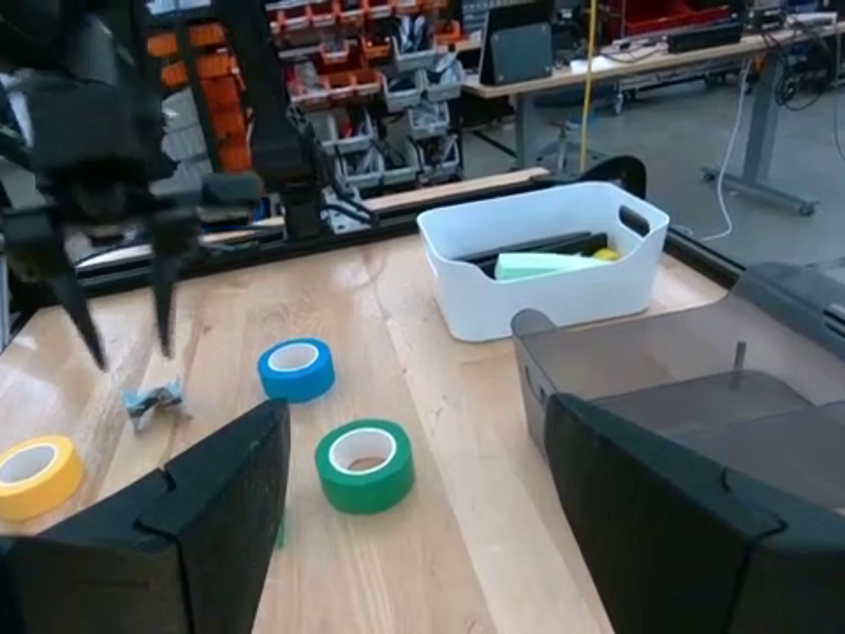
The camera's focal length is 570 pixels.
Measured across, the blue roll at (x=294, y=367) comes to 6.1 centimeters.
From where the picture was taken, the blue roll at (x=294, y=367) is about 47.3 centimeters away.
